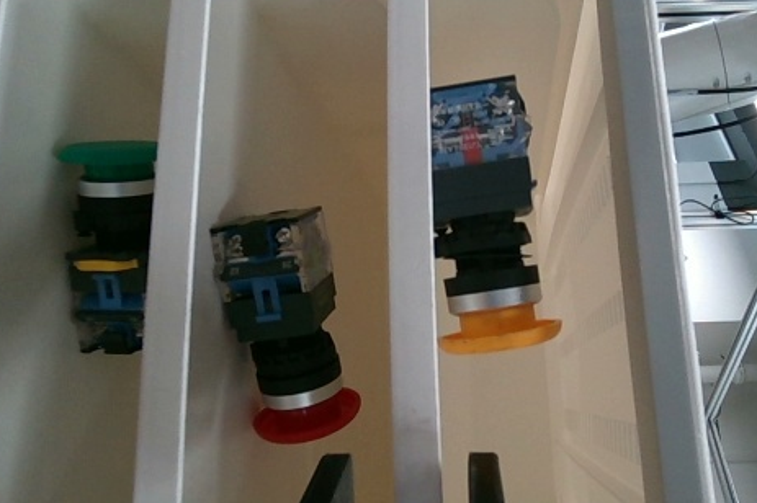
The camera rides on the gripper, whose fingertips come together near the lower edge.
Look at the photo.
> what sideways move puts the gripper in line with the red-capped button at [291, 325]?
Left 1.6 inches
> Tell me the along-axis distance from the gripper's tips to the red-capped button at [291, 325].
Around 1.6 inches
